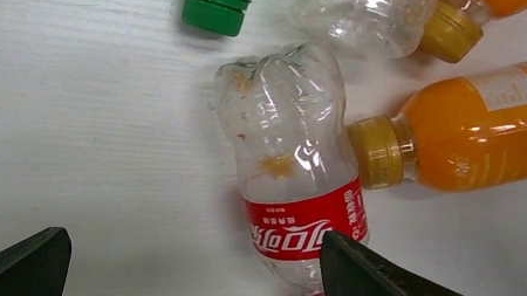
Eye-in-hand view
[request] If the camera rolled a half turn around its lens axis, which side of the image would the orange bottle at 511,124 be on, left or right?
A) right B) left
[reply] B) left
[request] To slip past the orange bottle at 511,124 without contact, should the gripper travel along the right or left part of the frame?
A) right B) left
[reply] B) left
